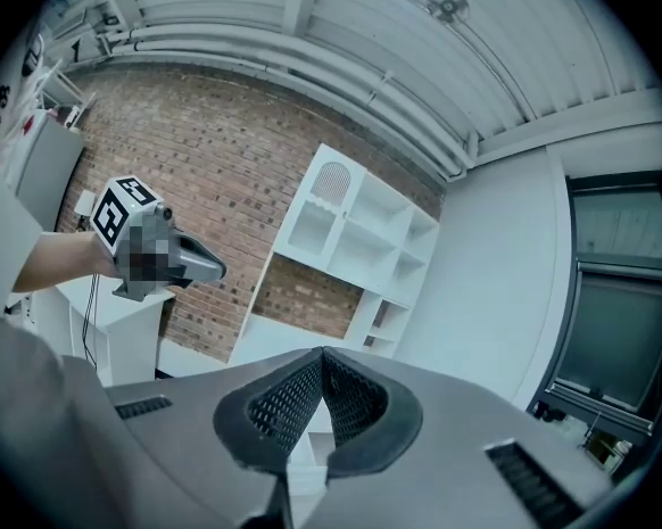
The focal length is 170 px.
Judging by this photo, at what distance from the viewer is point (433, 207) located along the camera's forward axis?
1473 millimetres

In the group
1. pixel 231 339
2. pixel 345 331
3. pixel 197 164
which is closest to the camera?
pixel 197 164

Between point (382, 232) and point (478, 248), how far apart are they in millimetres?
841

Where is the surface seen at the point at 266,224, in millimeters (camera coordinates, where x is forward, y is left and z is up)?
(997, 392, 245)

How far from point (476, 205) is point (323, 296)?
1579 mm

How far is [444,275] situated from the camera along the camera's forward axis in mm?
1310

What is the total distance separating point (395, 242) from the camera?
1.09 metres

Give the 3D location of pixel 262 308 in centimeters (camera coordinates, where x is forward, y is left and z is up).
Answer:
(105.7, 45.0, -29.1)

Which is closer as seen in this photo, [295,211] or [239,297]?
[295,211]

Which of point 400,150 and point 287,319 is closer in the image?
point 287,319

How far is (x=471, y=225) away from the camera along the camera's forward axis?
1260 mm

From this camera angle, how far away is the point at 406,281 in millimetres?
1219

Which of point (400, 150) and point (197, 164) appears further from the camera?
point (400, 150)

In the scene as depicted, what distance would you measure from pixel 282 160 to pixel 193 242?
986 mm

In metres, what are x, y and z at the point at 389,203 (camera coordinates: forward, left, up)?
(1.123, -0.406, 0.425)

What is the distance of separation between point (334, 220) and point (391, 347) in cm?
99.0

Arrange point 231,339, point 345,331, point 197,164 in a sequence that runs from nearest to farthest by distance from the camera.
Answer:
point 197,164 → point 231,339 → point 345,331

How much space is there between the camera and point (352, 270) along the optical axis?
3.756 ft

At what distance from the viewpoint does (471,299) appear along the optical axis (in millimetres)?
1075

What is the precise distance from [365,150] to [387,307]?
49.00 inches

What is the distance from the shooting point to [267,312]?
3.514 feet

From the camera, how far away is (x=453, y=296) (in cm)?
120.4

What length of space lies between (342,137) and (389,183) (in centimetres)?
51.8
